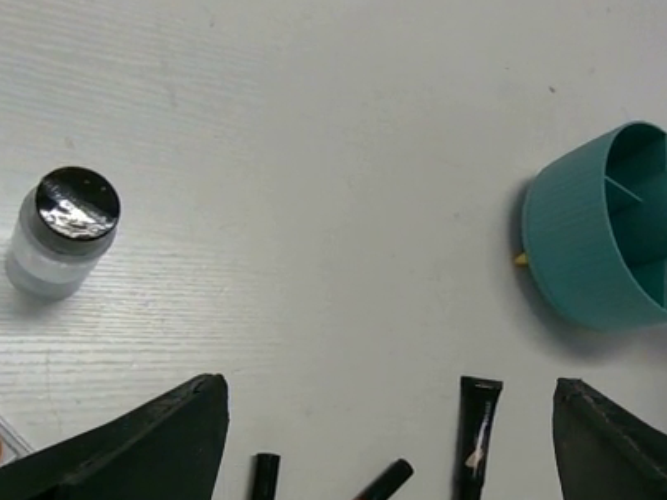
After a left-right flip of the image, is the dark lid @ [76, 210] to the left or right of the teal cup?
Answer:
right
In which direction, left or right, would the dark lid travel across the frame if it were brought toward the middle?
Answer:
right
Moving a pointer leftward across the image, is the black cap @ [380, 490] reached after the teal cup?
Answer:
yes
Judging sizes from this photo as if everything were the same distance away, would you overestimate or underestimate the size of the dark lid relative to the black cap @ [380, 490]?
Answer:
overestimate
